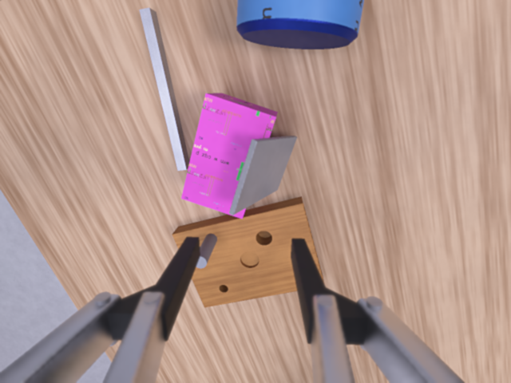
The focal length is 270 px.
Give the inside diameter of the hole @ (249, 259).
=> About 20 millimeters.
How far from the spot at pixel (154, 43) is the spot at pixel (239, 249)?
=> About 208 millimeters.
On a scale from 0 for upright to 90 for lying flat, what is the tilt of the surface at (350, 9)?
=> About 45°.
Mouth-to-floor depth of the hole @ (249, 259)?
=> About 4 millimeters.
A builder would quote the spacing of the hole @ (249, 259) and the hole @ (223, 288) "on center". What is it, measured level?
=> About 50 millimeters.
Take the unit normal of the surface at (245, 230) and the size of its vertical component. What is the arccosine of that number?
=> About 0°.
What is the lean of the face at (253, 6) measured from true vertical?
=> About 49°.
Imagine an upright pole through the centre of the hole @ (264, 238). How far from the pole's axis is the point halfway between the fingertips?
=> About 73 millimeters.
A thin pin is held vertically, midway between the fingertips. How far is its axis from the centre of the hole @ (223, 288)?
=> About 147 millimeters.
